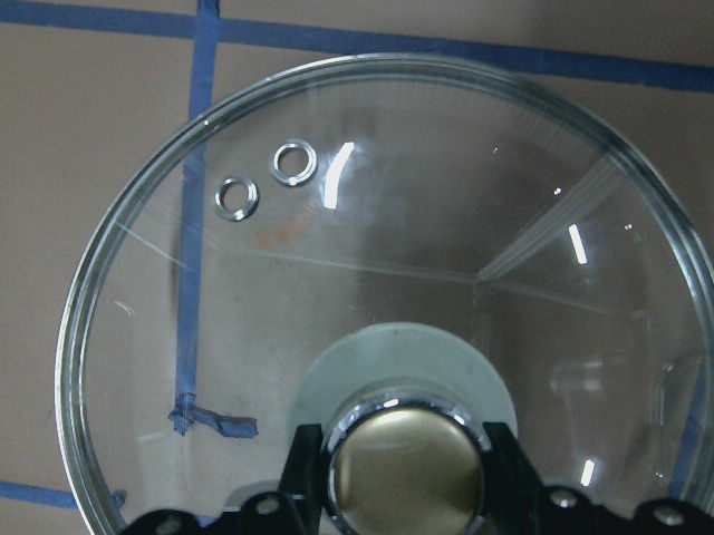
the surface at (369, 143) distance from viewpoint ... 7.6 inches
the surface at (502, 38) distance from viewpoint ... 8.3 inches
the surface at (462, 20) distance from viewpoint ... 8.3 inches
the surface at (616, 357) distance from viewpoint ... 8.9 inches
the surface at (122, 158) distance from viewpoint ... 9.2 inches
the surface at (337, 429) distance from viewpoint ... 5.3 inches
